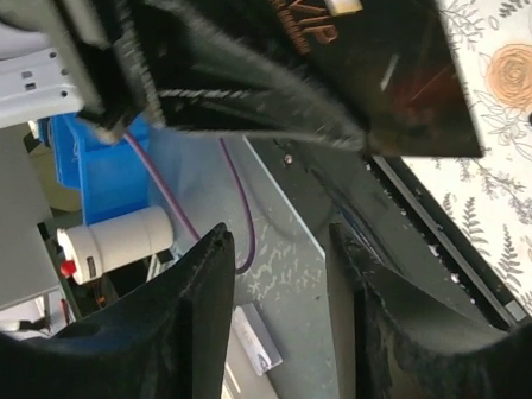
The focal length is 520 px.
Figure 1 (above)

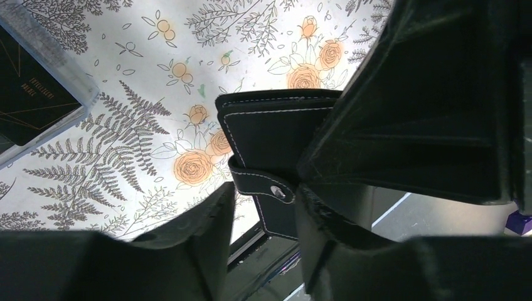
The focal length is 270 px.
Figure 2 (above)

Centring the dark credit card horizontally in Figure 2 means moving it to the right.
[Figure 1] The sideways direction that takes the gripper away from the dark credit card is left.
